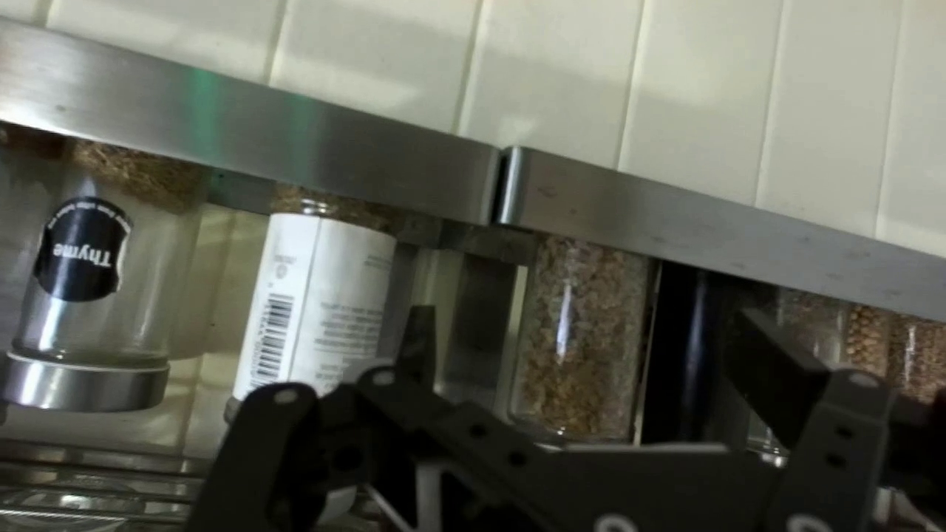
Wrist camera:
Estimate the spice jar's real width, not how big it looks in the image. Report lengths in meters. Format: JSON
=> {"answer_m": 0.039}
How far does the camera sit from the spice jar, in meters? Format: JSON
=> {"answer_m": 0.172}
Give me the longest visible dimension of the spice jar. Report lengths in meters. Format: JSON
=> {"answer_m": 0.061}
Measure how far the spice jar near [581, 340] and the shelf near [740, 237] are from each other. Report lengths in meters. Format: JSON
=> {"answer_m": 0.066}
Which is farther out, the black container or the shelf? Format: JSON
=> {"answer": "black container"}
